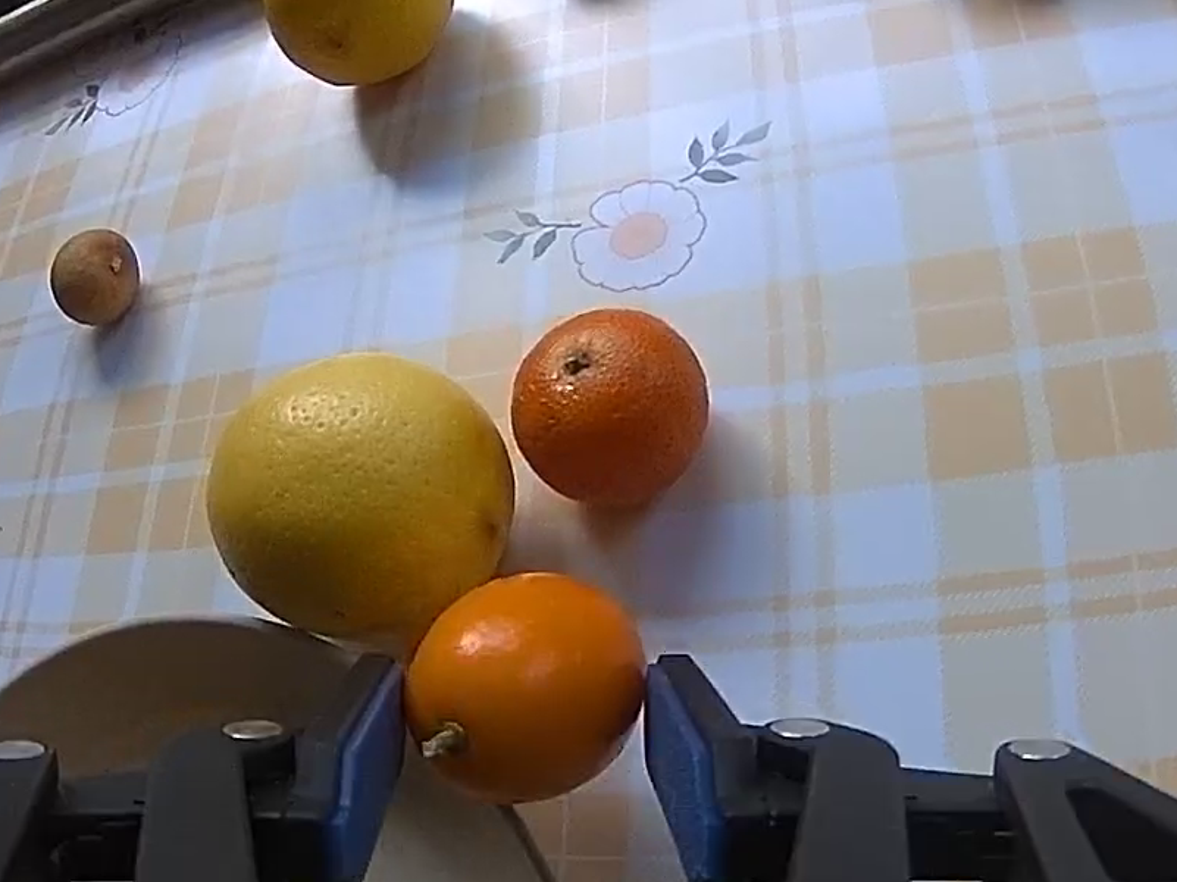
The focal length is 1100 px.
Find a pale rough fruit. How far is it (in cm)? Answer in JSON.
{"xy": [357, 485], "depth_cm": 18.8}
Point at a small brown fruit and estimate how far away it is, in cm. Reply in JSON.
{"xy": [96, 274], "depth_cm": 29.8}
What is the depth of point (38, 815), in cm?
8.0
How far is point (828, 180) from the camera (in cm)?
23.2
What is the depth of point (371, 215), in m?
0.288
